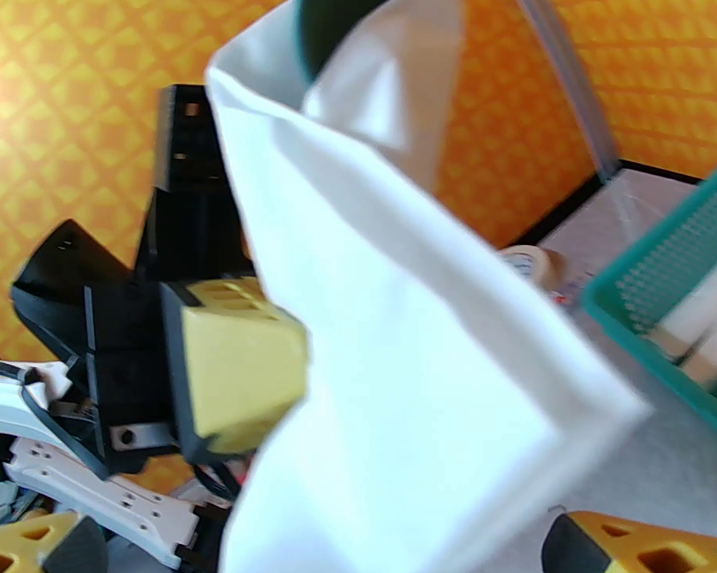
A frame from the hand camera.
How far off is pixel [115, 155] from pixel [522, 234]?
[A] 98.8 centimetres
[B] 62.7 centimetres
[B] 62.7 centimetres
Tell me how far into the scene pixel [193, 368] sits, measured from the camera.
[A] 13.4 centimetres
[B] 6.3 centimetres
[A] 13.4 centimetres
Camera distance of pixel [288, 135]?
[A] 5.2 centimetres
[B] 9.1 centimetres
[B] 9.1 centimetres
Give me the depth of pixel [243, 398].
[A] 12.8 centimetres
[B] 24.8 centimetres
[A] 12.8 centimetres
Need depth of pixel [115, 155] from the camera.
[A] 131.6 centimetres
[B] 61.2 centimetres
[B] 61.2 centimetres
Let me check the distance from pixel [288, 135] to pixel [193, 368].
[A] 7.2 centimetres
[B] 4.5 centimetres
[A] 7.2 centimetres
